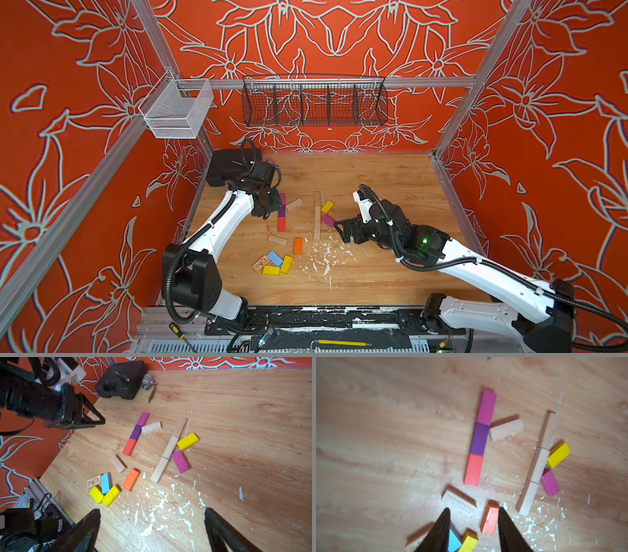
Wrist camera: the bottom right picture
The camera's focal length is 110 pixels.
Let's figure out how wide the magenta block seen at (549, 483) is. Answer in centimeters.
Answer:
roughly 3.3 cm
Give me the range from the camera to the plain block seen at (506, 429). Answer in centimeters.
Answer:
Depth: 22.7 cm.
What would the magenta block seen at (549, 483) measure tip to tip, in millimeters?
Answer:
close to 63 mm
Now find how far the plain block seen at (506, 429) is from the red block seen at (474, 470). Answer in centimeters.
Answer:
Somewhere around 10.3 cm.
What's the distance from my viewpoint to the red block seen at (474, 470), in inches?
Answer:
I'd say 8.8 in.
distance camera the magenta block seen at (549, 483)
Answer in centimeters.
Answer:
About 25.9 cm.
